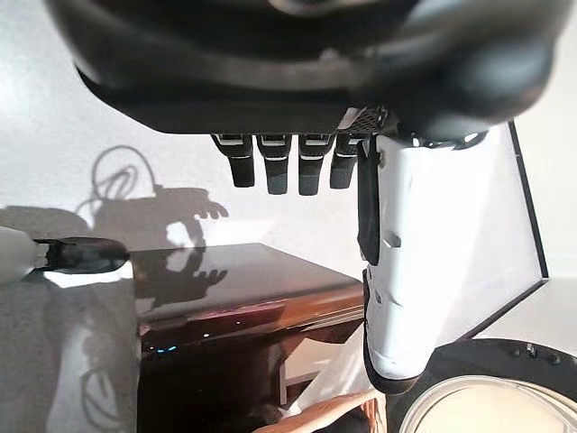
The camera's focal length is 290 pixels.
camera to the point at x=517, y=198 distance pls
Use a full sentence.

The range from the camera to the point at x=517, y=198 is 136.0 centimetres.

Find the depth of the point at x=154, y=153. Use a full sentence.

From the viewpoint of this photo, the point at x=154, y=153 is 60.4 centimetres away.

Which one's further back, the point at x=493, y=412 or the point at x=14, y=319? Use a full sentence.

Measured from the camera, the farther of the point at x=493, y=412 and the point at x=14, y=319 is the point at x=14, y=319.

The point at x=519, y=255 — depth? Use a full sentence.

Measured from the camera, the point at x=519, y=255 is 131.2 centimetres away.

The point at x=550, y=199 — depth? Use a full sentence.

The point at x=550, y=199 lies at roughly 129.3 centimetres from the camera.

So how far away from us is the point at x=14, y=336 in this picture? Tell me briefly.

The scene depth at the point at x=14, y=336 is 46.1 centimetres.

